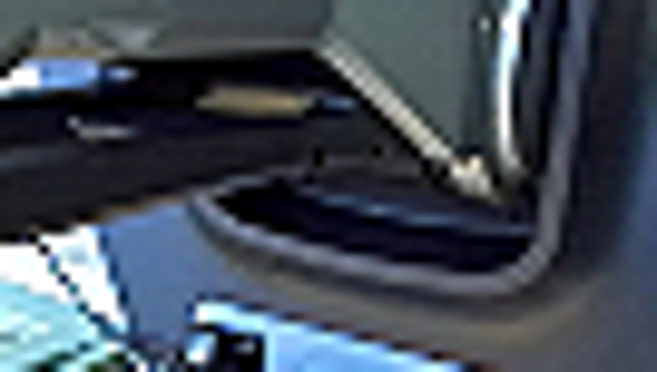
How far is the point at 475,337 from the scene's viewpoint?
0.441 m

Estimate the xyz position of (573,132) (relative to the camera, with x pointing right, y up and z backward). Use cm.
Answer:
(10.9, 2.4, -39.4)

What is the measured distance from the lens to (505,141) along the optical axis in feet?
1.216

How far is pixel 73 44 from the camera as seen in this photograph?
8.16 inches

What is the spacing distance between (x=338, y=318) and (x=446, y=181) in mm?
117

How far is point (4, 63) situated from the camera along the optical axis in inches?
7.45

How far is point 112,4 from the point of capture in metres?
0.213

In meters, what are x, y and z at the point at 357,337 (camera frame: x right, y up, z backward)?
(0.016, -0.083, -0.479)

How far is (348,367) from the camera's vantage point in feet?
1.589

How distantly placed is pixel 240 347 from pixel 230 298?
30 millimetres

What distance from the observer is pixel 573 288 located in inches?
16.21

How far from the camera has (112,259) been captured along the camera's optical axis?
57.3cm

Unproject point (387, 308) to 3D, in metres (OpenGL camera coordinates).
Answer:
(0.031, -0.065, -0.465)

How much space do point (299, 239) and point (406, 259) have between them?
0.067 m

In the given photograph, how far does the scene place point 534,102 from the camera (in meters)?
0.380

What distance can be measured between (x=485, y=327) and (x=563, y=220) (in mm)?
71

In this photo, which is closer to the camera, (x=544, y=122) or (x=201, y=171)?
(x=201, y=171)

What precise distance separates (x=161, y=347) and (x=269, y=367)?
0.081 metres

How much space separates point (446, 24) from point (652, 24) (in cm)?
11.4

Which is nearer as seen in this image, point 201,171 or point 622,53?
point 201,171
